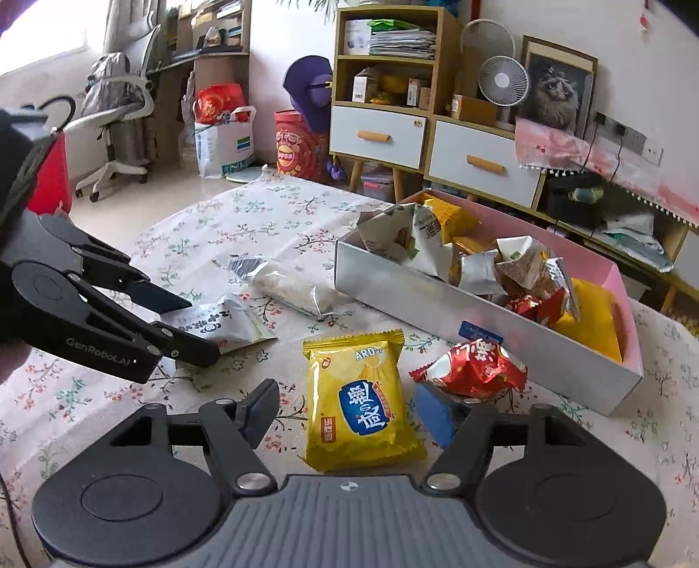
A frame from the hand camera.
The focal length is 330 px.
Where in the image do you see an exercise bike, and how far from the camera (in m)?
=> I'd need a view that shows the exercise bike, and this one doesn't.
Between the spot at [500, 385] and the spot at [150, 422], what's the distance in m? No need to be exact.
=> Approx. 0.16 m
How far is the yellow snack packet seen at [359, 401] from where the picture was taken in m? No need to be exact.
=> Approx. 0.14 m
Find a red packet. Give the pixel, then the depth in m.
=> [472, 366], 0.17 m
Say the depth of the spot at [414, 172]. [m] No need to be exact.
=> Approx. 1.02 m
